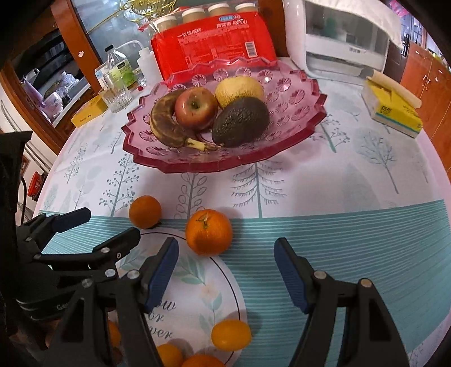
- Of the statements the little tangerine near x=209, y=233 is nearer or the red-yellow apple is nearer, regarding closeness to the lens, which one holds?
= the little tangerine is nearer
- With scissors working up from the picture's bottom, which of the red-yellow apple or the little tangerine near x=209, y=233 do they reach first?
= the little tangerine
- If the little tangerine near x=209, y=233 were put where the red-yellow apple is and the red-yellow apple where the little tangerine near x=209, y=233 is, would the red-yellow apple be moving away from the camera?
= no
